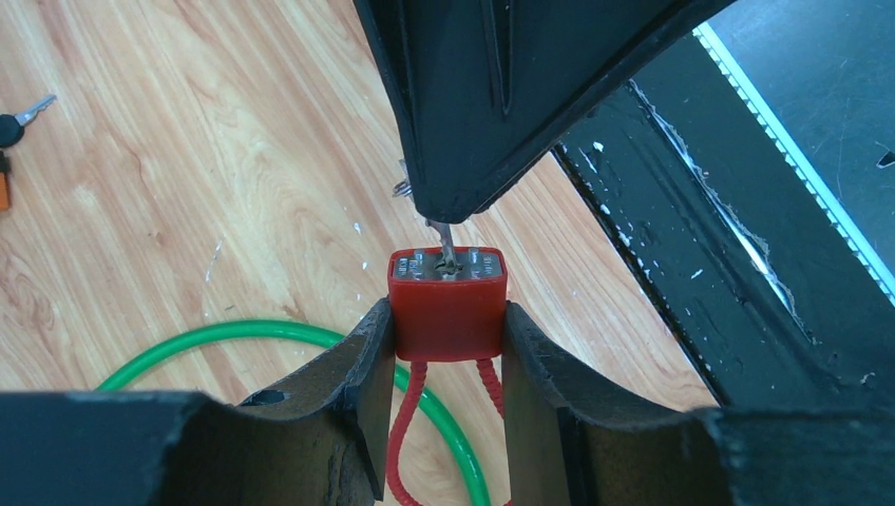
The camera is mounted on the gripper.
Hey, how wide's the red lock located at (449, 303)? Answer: around 3.2 centimetres
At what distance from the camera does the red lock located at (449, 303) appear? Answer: around 12.5 centimetres
